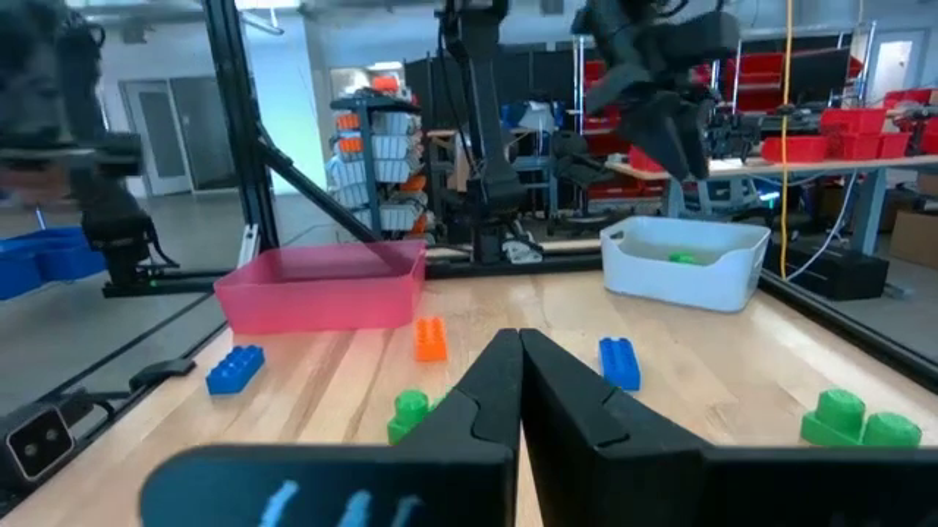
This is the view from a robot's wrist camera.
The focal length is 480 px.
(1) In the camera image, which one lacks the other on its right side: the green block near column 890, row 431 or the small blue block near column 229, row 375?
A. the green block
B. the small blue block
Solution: A.
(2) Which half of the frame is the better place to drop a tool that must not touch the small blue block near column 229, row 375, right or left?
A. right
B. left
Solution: A.
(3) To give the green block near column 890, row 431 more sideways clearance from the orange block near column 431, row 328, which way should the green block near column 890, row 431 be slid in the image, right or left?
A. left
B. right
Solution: B.
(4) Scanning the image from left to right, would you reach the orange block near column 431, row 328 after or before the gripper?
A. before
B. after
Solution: A.
